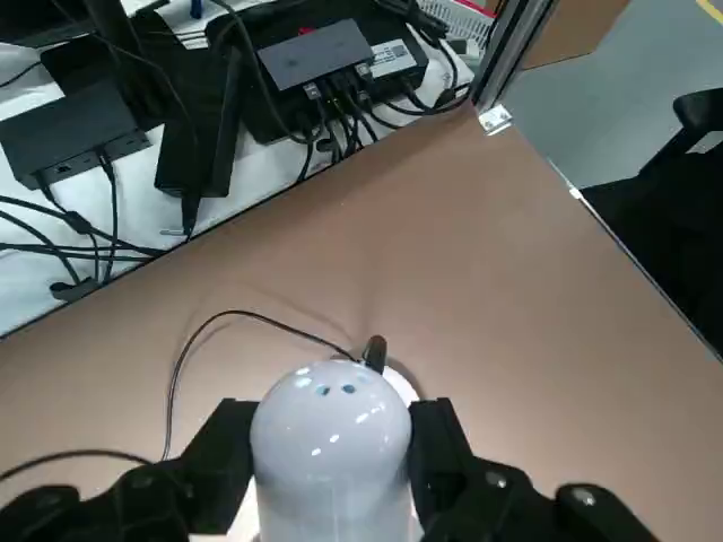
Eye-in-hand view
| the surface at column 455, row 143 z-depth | 24 in. |
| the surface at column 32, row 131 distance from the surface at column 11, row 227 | 5 in. |
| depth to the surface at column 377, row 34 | 24 in. |
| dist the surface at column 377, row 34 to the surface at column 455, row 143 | 7 in. |
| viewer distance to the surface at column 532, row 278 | 22 in. |
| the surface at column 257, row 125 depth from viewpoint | 22 in. |
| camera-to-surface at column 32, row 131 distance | 20 in. |
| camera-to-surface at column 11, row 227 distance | 20 in. |
